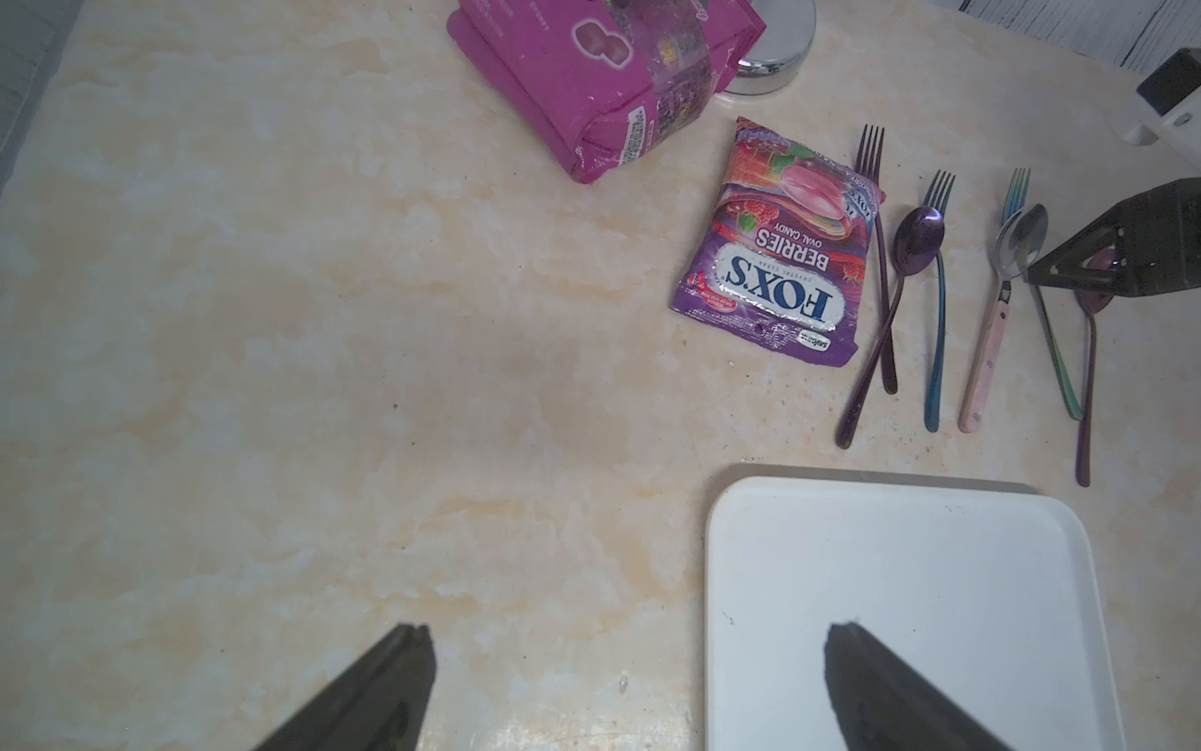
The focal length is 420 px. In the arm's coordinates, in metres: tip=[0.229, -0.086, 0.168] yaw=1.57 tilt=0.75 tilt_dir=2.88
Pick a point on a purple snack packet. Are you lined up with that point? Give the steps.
Purple snack packet: pixel (773, 280)
Going straight down, the gripper lands at: (548, 552)
Gap right in the image ≈ 0.144 m
Gap up in the image ≈ 0.160 m
Image right, in the arm's axes = (cos(yaw), sin(yaw)) = (cos(1.57), sin(1.57)) = (0.001, 1.000)
Image up, in the arm's axes = (-sin(yaw), cos(yaw)) = (-1.000, 0.001)
Move = gap right · image right + gap up · image up = 0.144 · (0.001, 1.000) + 0.160 · (-1.000, 0.001) = (-0.160, 0.144) m
New position = tip + move = (0.229, -0.086) + (-0.160, 0.144) = (0.069, 0.058) m
Distance to move = √((-0.160)² + 0.144²) = 0.215 m
Lined up (within 0.02 m)? 0.215 ≥ 0.02, so no
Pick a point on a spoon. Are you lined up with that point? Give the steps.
Spoon: pixel (919, 233)
Going straight down, the gripper lands at: (548, 552)
Gap right in the image ≈ 0.278 m
Gap up in the image ≈ 0.213 m
Image right, in the arm's axes = (cos(yaw), sin(yaw)) = (cos(1.57), sin(1.57)) = (0.001, 1.000)
Image up, in the arm's axes = (-sin(yaw), cos(yaw)) = (-1.000, 0.001)
Move = gap right · image right + gap up · image up = 0.278 · (0.001, 1.000) + 0.213 · (-1.000, 0.001) = (-0.213, 0.278) m
New position = tip + move = (0.229, -0.086) + (-0.213, 0.278) = (0.016, 0.192) m
Distance to move = √((-0.213)² + 0.278²) = 0.350 m
Lined up (within 0.02 m)? 0.350 ≥ 0.02, so no
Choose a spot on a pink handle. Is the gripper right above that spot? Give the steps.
Pink handle: pixel (994, 324)
Going straight down, the gripper lands at: (548, 552)
Gap right in the image ≈ 0.353 m
Gap up in the image ≈ 0.154 m
Image right, in the arm's axes = (cos(yaw), sin(yaw)) = (cos(1.57), sin(1.57)) = (0.001, 1.000)
Image up, in the arm's axes = (-sin(yaw), cos(yaw)) = (-1.000, 0.001)
Move = gap right · image right + gap up · image up = 0.353 · (0.001, 1.000) + 0.154 · (-1.000, 0.001) = (-0.154, 0.353) m
New position = tip + move = (0.229, -0.086) + (-0.154, 0.353) = (0.075, 0.267) m
Distance to move = √((-0.154)² + 0.353²) = 0.385 m
Lined up (within 0.02 m)? 0.385 ≥ 0.02, so no
